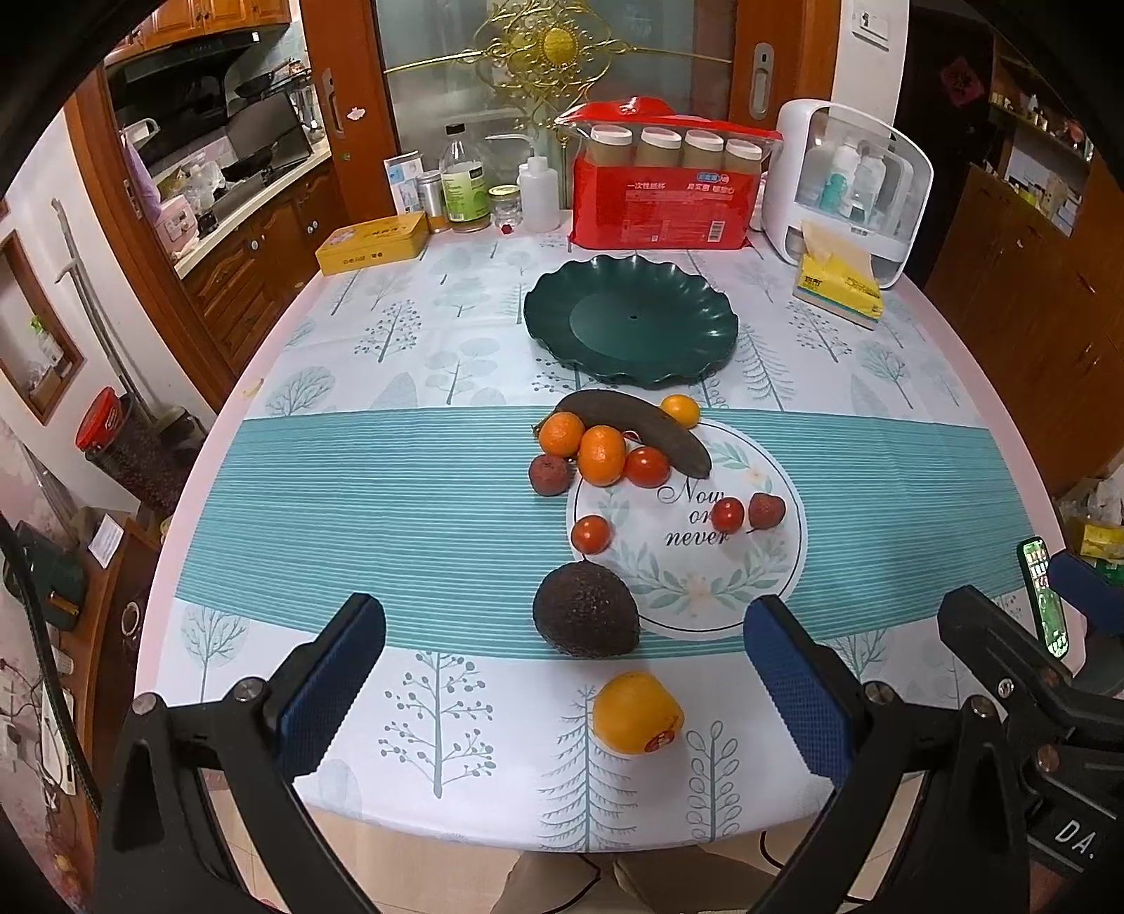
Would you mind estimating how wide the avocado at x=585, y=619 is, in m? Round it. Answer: approximately 0.06 m
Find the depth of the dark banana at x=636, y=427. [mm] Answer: approximately 356 mm
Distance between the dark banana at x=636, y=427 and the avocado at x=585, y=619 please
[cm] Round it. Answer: approximately 17 cm
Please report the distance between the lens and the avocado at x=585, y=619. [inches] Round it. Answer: approximately 10 in
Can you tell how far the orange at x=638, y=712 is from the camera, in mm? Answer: approximately 215 mm
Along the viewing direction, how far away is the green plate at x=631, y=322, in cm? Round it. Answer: approximately 47 cm
